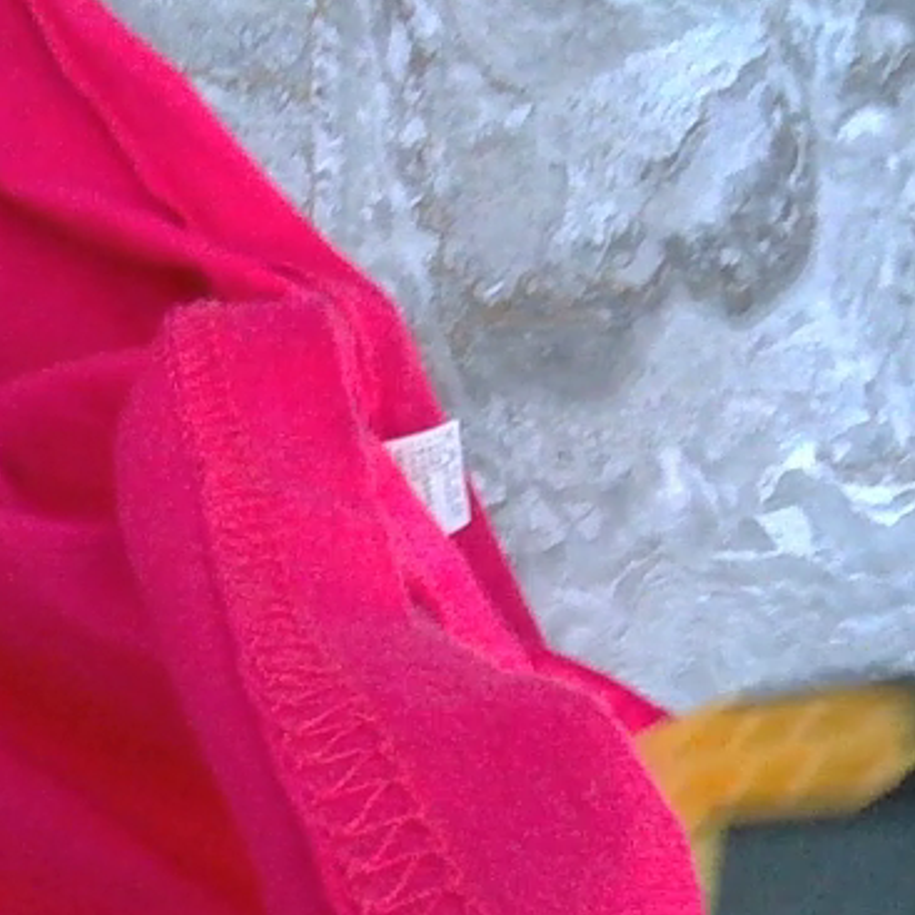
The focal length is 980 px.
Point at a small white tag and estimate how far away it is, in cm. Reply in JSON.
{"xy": [427, 457], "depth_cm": 25.2}
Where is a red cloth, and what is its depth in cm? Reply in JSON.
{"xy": [36, 552], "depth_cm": 19.3}
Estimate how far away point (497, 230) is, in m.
0.294
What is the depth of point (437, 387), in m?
0.278
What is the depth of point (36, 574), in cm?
19.1
